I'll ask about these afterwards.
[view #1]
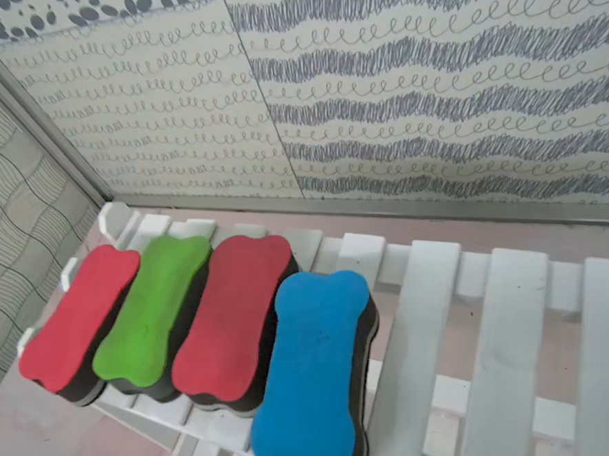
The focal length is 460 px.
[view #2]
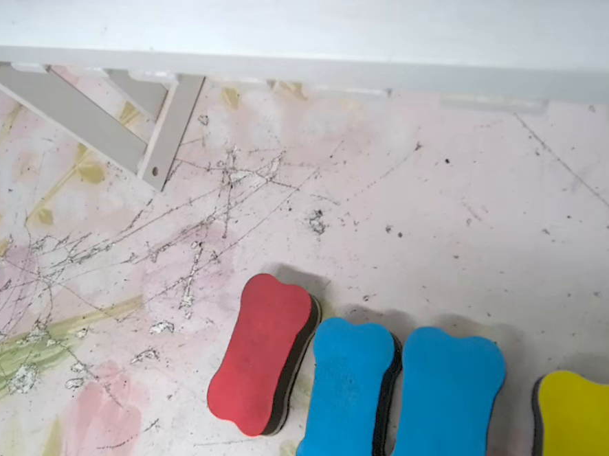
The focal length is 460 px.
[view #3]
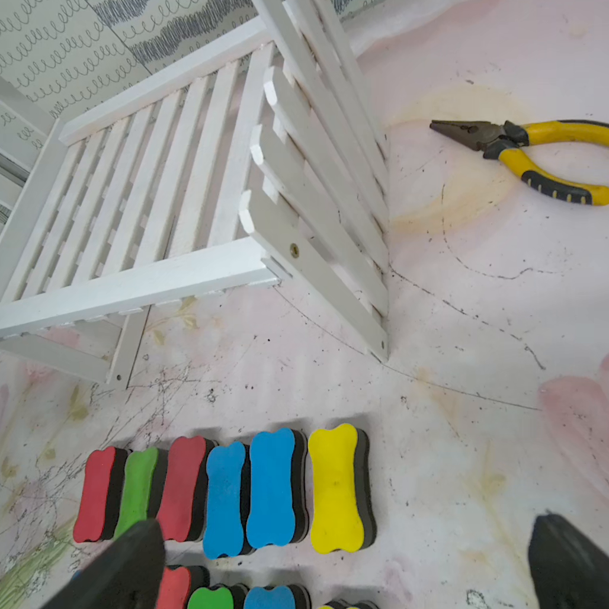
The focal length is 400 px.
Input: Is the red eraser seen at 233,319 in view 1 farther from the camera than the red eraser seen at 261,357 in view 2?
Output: No
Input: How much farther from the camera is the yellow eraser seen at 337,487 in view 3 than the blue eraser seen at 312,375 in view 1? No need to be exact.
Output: 4 inches
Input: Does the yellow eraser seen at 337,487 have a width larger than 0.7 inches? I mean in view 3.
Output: Yes
